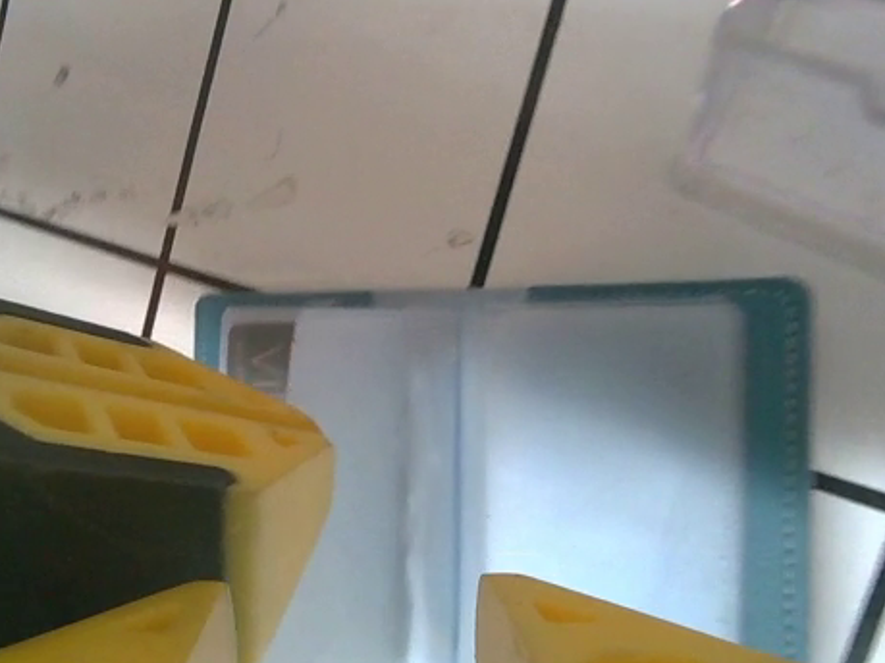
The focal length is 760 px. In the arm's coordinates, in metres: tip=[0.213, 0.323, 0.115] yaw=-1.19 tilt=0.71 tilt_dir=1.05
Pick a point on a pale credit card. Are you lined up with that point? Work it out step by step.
Pale credit card: at (367, 523)
Spot straight below the gripper: (551, 504)
Gap right in the picture ≈ -0.044 m
Gap up in the picture ≈ -0.006 m
Picture right, in the arm's axes = (cos(yaw), sin(yaw)) = (cos(-1.19), sin(-1.19)) = (0.372, -0.928)
Picture up, in the arm's axes = (-sin(yaw), cos(yaw)) = (0.928, 0.372)
Move = gap right × picture right + gap up × picture up = -0.044 × (0.372, -0.928) + (-0.006) × (0.928, 0.372) = (-0.022, 0.039) m
New position = tip + move = (0.213, 0.323) + (-0.022, 0.039) = (0.191, 0.362) m
Length of the move = √((-0.022)² + 0.039²) = 0.045 m
Lined up (within 0.02 m)? 0.045 ≥ 0.02, so no
